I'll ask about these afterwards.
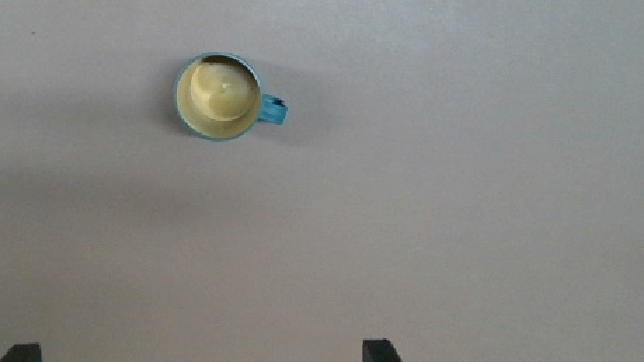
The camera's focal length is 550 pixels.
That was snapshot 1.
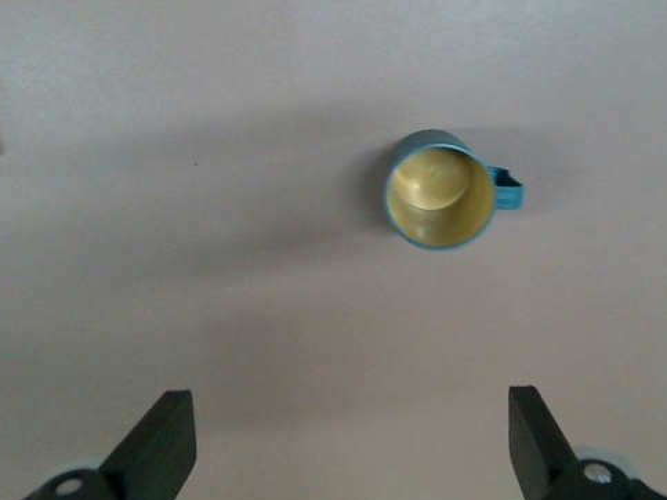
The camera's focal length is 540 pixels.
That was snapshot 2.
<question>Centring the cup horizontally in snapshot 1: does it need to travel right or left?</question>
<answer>Right</answer>
